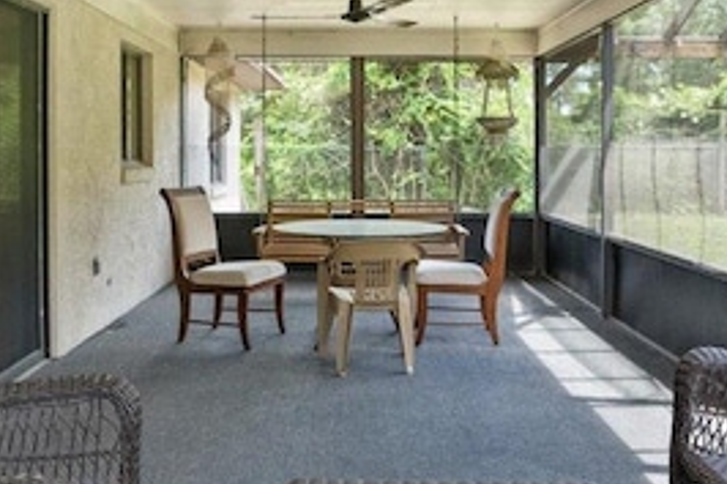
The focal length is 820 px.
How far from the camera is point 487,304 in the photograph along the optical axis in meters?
4.94

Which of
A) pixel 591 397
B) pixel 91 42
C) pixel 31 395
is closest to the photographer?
pixel 31 395

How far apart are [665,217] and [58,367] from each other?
3542mm

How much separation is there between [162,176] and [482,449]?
4645 millimetres

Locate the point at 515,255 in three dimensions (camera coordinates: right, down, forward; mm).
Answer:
(1474, 109, 7992)

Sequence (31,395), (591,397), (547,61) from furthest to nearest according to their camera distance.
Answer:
(547,61) > (591,397) > (31,395)

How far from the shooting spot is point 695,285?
4.32 m

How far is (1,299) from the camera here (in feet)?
13.6

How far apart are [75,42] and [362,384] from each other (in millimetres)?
2731

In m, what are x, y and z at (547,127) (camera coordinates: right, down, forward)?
(1.76, -1.11, 7.71)

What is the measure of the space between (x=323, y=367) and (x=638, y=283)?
2106mm

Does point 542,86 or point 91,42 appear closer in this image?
point 91,42

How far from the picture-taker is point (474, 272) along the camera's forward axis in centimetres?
500

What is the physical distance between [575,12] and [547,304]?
2362 mm

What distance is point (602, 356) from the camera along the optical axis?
4.75m

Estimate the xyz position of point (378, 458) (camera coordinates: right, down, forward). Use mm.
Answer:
(58, 797, 3174)

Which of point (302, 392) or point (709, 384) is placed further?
point (302, 392)

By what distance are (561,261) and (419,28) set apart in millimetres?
2541

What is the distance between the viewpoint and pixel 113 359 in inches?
187

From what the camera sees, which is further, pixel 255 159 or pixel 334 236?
pixel 255 159

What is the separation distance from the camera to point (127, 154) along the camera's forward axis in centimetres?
653

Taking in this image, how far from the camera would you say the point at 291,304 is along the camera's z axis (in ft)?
20.7

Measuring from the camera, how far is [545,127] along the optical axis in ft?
25.6
